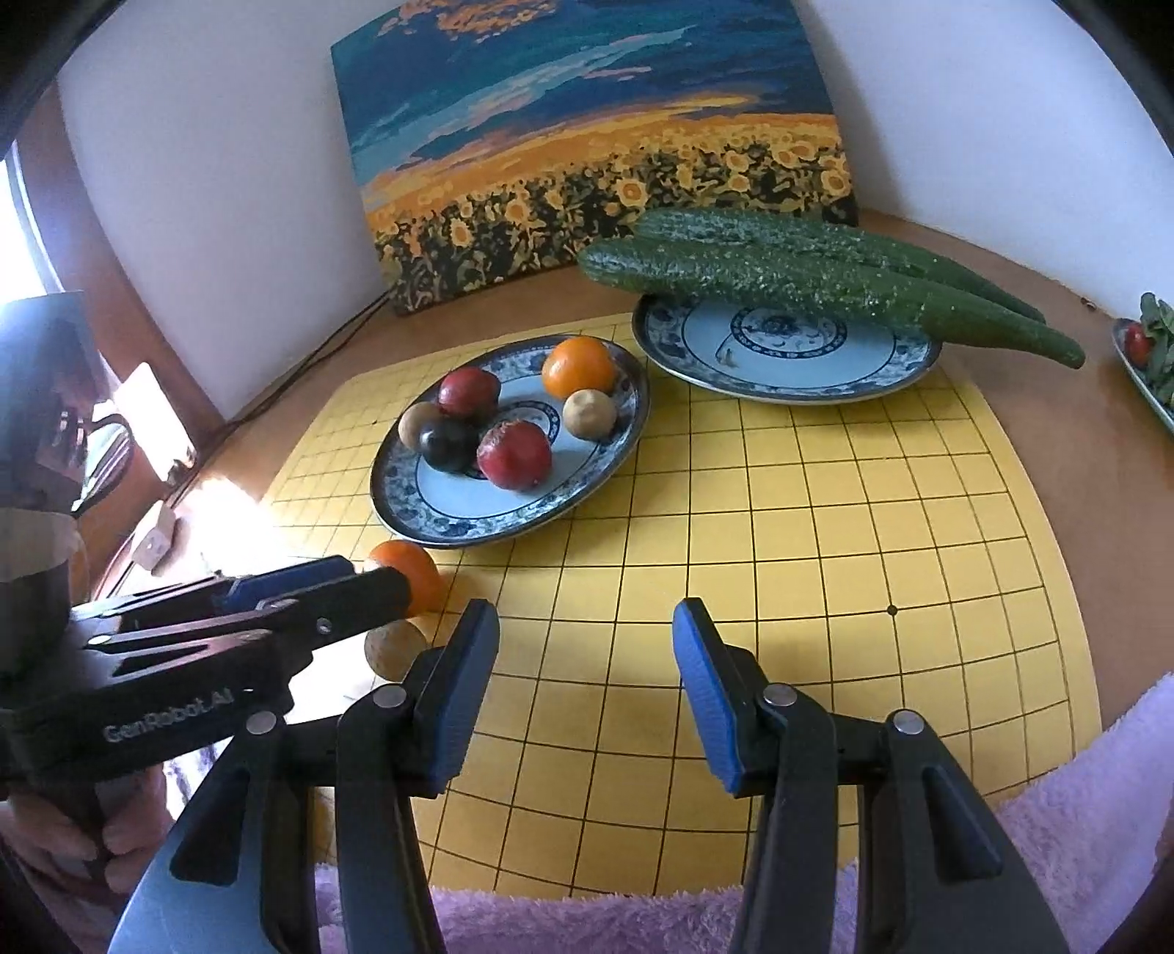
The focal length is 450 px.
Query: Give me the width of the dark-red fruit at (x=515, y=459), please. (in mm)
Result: 32
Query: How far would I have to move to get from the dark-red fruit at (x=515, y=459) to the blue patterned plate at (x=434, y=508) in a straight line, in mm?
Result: 56
